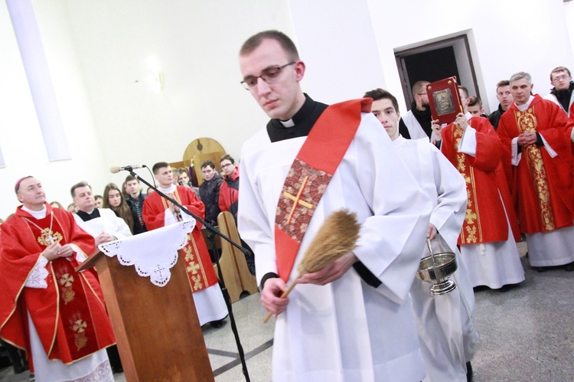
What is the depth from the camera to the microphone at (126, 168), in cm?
302.3
